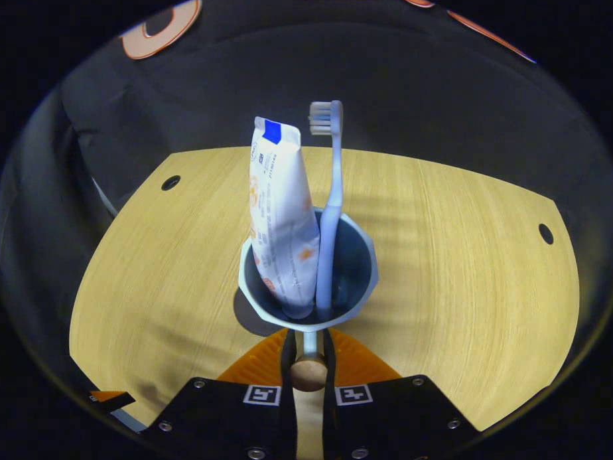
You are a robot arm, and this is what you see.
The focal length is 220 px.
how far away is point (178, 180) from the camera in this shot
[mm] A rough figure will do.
Approximately 443 millimeters
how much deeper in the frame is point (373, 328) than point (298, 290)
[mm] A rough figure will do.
Approximately 97 millimeters
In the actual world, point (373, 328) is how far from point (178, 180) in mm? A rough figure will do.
Approximately 528 millimeters
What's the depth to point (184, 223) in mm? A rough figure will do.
Approximately 346 millimeters
